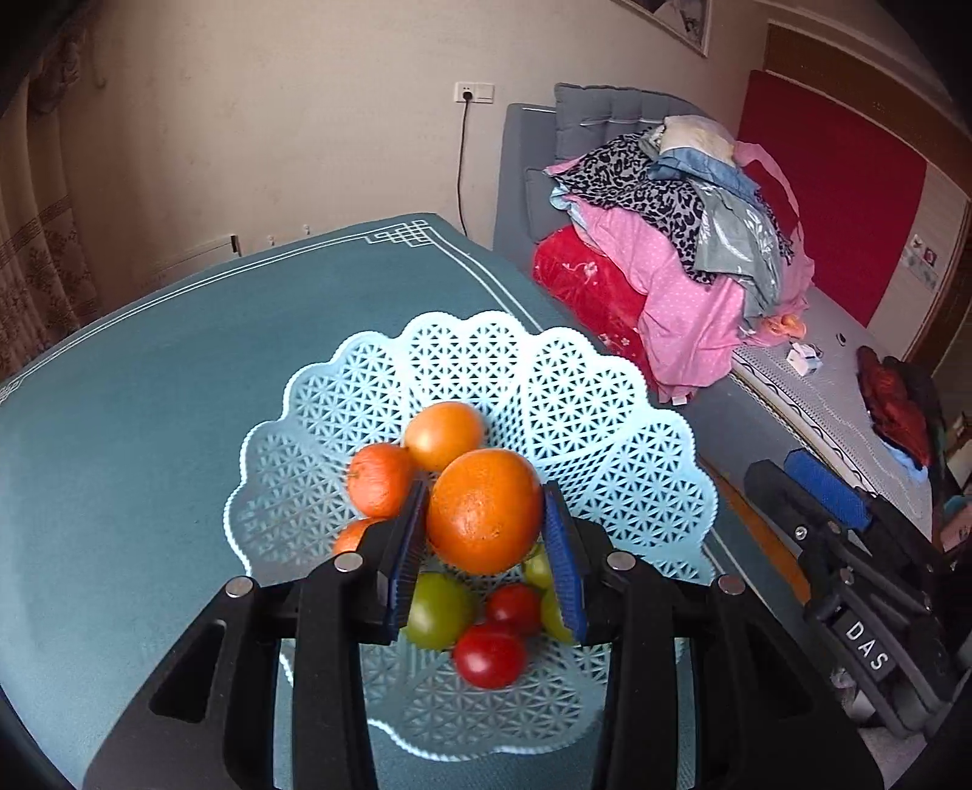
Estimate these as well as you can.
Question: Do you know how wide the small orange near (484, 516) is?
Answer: Around 34 millimetres across.

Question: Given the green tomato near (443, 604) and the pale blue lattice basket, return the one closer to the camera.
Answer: the green tomato

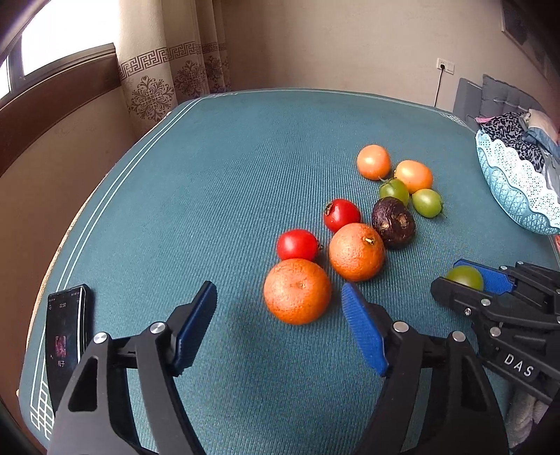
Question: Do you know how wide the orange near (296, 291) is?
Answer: Around 38 millimetres across.

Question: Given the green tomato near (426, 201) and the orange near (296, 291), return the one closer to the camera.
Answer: the orange

